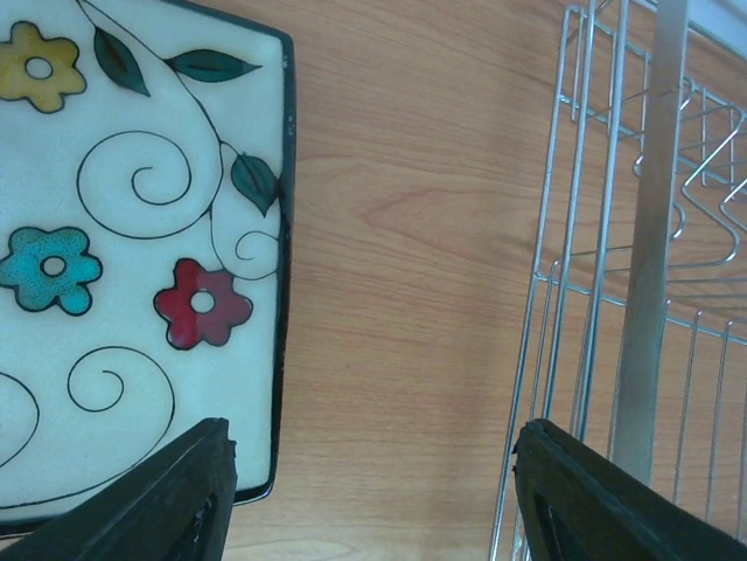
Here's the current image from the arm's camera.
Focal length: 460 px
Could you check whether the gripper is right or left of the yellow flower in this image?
Right

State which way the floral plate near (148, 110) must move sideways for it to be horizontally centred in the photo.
Right

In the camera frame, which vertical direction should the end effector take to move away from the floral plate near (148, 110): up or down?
Down

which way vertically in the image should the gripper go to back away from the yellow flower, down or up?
Down

